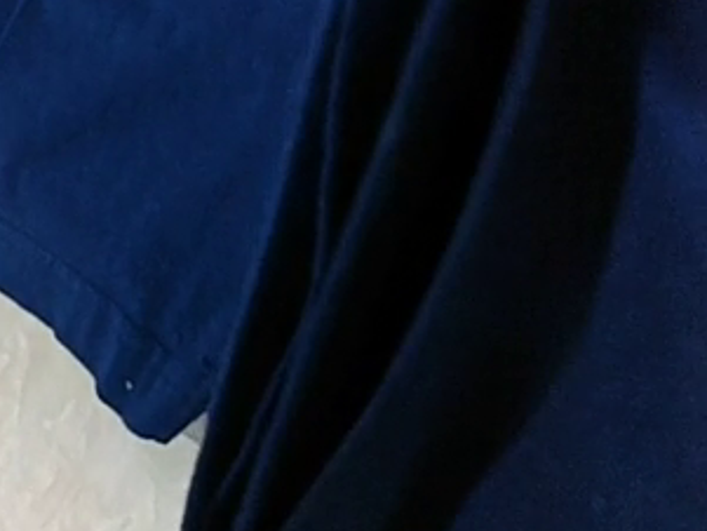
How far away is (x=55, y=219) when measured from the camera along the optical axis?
255mm

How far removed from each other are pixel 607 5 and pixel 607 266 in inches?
2.06

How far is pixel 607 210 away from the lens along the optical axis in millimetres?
155

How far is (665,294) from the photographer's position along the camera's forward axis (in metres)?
0.148

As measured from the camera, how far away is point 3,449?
0.267 m

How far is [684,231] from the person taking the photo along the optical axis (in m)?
0.147

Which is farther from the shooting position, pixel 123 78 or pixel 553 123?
pixel 123 78

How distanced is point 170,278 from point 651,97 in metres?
0.134

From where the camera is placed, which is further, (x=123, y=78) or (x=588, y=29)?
(x=123, y=78)

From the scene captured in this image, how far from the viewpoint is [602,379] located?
152mm

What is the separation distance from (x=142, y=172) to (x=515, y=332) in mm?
129

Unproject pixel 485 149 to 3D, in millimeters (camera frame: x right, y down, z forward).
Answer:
(26, -23, 157)

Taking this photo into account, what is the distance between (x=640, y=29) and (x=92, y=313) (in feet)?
0.564

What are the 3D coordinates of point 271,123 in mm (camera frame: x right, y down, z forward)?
(-21, -37, 207)

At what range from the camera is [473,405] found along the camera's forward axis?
0.514ft

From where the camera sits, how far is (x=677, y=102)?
148 mm

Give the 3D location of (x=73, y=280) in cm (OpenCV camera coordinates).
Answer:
(-8.9, 0.5, 24.4)

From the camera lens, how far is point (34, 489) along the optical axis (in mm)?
252

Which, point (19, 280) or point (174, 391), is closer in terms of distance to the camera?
point (174, 391)

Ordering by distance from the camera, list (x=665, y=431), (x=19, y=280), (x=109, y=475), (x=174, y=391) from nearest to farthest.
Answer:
1. (x=665, y=431)
2. (x=174, y=391)
3. (x=109, y=475)
4. (x=19, y=280)

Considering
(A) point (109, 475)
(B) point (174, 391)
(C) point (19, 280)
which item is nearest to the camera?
(B) point (174, 391)

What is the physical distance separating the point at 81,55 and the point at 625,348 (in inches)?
8.02

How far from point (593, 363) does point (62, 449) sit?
176 millimetres
